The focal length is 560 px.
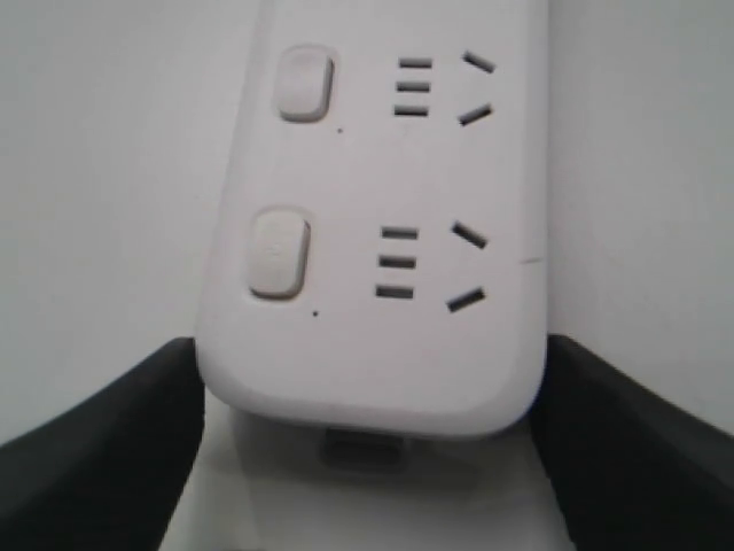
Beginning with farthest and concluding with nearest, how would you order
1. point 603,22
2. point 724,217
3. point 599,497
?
point 603,22 > point 724,217 > point 599,497

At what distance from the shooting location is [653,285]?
13.9cm

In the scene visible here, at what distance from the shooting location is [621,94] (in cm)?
15.7

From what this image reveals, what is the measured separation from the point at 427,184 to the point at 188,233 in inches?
2.81

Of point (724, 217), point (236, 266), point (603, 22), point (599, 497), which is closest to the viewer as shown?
point (599, 497)

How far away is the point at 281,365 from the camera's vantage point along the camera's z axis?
110 millimetres

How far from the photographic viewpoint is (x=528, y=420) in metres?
0.130

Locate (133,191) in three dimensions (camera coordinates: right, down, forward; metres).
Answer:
(-0.066, -0.017, 0.161)

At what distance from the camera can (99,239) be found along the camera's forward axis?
15.7 cm

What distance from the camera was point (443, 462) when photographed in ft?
0.425

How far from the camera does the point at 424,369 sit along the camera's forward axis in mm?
106

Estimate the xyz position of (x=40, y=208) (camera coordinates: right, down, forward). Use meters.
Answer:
(-0.092, -0.012, 0.162)

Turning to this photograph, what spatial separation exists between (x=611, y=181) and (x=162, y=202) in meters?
0.122

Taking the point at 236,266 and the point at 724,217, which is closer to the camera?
the point at 236,266

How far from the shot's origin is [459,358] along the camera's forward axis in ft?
0.349

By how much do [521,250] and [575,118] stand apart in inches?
2.47

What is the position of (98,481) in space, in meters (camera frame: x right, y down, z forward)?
(-0.038, 0.033, 0.080)

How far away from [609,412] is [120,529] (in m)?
0.079

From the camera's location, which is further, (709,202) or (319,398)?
(709,202)

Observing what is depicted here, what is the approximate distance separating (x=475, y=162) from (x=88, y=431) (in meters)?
0.086

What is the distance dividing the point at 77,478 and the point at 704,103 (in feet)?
0.548

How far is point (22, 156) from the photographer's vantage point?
169 millimetres

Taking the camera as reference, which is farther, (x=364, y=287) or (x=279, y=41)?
(x=279, y=41)
